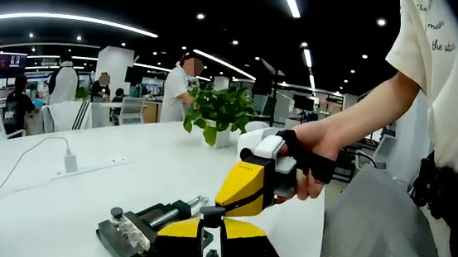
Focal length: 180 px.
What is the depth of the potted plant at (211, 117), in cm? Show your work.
Actual span ≈ 29.2 cm
Edges: (185, 117), (249, 118)
Span in pixels = √((249 - 185)² + (118 - 117)²) = 64 px
Depth = focal length × actual span / span in pixels = 180 × 29.2 / 64 = 82.1 cm
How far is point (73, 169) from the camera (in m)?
0.38
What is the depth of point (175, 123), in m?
1.43
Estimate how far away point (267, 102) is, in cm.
193.2
